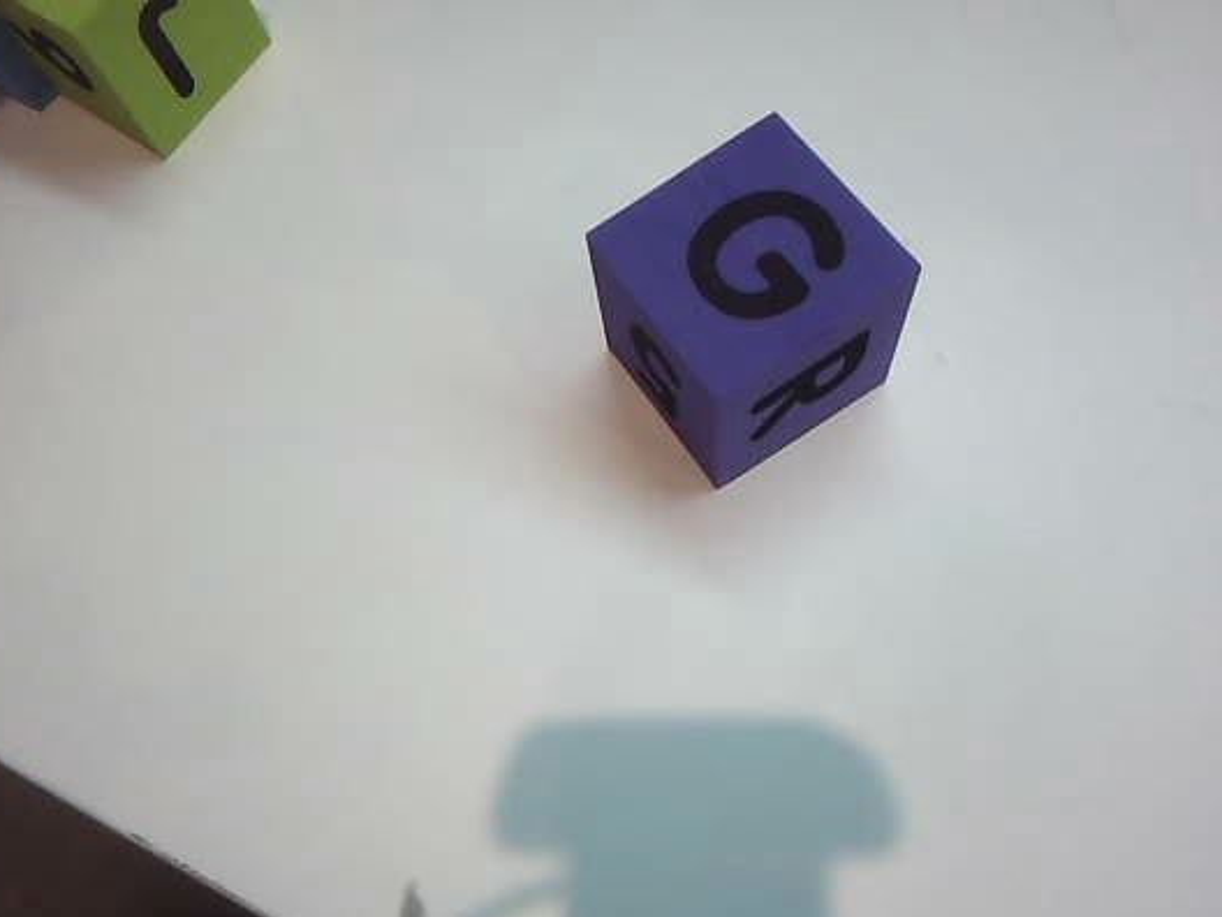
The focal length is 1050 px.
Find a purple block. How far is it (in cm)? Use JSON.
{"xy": [757, 290], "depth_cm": 21.7}
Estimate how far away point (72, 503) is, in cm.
28.5
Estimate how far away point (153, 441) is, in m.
0.288
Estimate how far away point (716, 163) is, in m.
0.229
